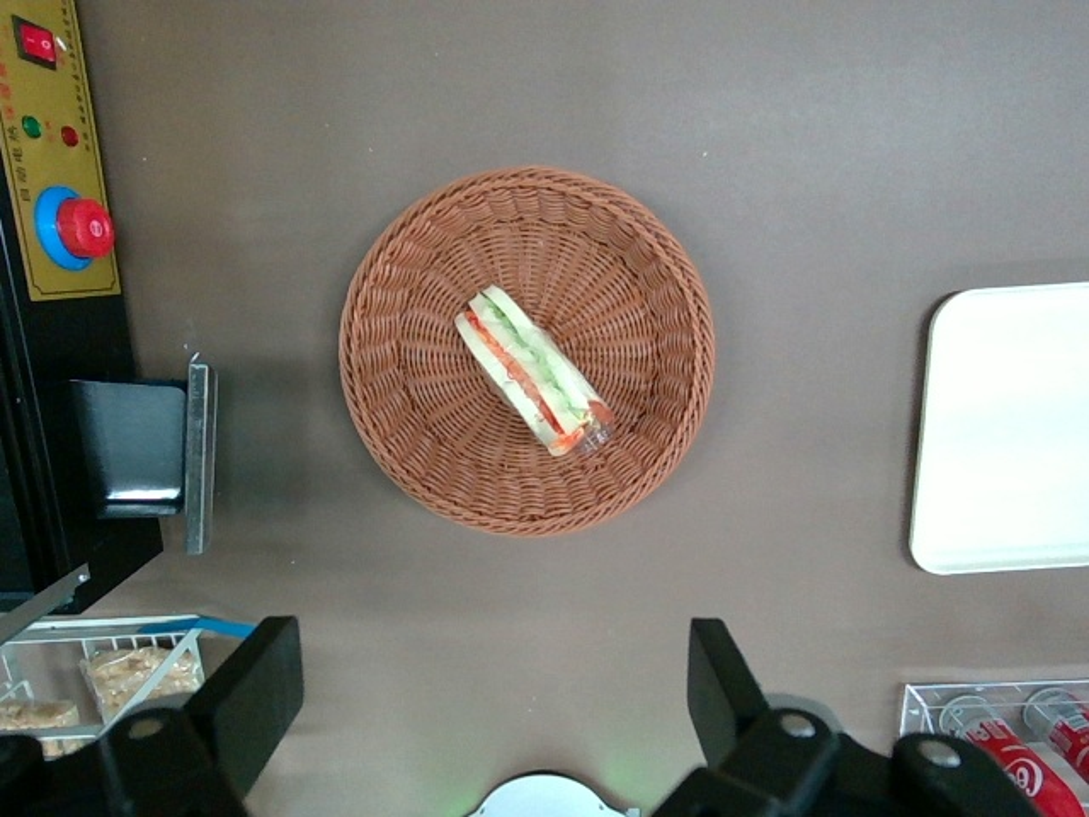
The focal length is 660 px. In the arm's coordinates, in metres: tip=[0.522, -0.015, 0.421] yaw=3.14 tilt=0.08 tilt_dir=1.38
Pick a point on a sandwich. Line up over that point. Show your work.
Sandwich: at (533, 371)
Where the gripper would land: (536, 379)
Offset right in the picture: about -0.002 m
Offset up in the picture: about 0.004 m
Picture right, in the arm's axes = (cos(yaw), sin(yaw)) = (cos(3.14), sin(3.14)) = (-1.000, 0.002)
Picture up, in the arm's axes = (-sin(yaw), cos(yaw)) = (-0.002, -1.000)
Move = offset right * picture right + offset up * picture up = -0.002 * (-1.000, 0.002) + 0.004 * (-0.002, -1.000) = (0.002, -0.004) m
New position = tip + move = (0.522, -0.015) + (0.002, -0.004) = (0.524, -0.019) m
Distance to move = sqrt(0.002^2 + (-0.004)^2) = 0.004 m
Lined up before moving (within 0.02 m)? 0.004 < 0.02, so yes
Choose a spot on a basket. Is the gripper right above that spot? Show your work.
Basket: at (410, 257)
Where the gripper would land: (536, 379)
Offset right in the picture: about -0.098 m
Offset up in the picture: about 0.087 m
Picture right, in the arm's axes = (cos(yaw), sin(yaw)) = (cos(3.14), sin(3.14)) = (-1.000, 0.002)
Picture up, in the arm's axes = (-sin(yaw), cos(yaw)) = (-0.002, -1.000)
Move = offset right * picture right + offset up * picture up = -0.098 * (-1.000, 0.002) + 0.087 * (-0.002, -1.000) = (0.098, -0.087) m
New position = tip + move = (0.522, -0.015) + (0.098, -0.087) = (0.620, -0.102) m
Distance to move = sqrt(0.098^2 + (-0.087)^2) = 0.131 m
Lined up (within 0.02 m)? 0.131 >= 0.02, so no
